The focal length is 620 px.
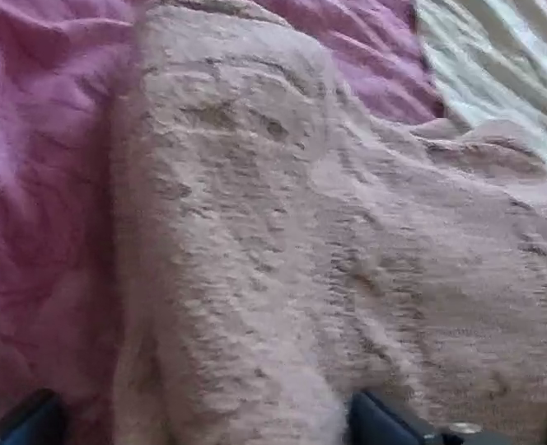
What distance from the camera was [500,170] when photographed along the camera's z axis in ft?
0.746

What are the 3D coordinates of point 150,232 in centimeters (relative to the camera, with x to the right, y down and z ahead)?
(-2.9, 0.2, 14.4)

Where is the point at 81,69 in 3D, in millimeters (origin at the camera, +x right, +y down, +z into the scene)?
(-72, -59, 220)

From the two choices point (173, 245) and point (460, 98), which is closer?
point (173, 245)

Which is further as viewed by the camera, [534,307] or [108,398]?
[534,307]

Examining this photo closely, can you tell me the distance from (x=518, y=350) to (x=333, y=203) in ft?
0.250

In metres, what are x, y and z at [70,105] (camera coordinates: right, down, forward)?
(-0.072, -0.043, 0.209)

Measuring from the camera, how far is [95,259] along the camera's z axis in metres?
0.179

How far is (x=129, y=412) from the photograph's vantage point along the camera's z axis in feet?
0.415

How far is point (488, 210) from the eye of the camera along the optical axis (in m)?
0.209

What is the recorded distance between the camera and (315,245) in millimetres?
170

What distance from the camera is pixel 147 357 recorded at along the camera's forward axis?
0.437ft

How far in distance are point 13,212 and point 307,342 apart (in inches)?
3.80

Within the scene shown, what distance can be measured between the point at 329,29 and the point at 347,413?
0.265 metres

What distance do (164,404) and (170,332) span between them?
16mm

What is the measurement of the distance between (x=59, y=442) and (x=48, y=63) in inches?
5.73

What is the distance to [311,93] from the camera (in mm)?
207

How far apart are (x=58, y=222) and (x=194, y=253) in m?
0.061

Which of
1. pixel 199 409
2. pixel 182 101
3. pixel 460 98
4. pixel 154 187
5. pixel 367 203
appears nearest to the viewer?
pixel 199 409

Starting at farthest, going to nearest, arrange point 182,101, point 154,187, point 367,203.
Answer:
1. point 367,203
2. point 182,101
3. point 154,187

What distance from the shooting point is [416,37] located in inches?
16.72

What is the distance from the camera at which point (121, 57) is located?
9.20 inches

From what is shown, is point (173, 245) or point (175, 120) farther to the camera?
point (175, 120)
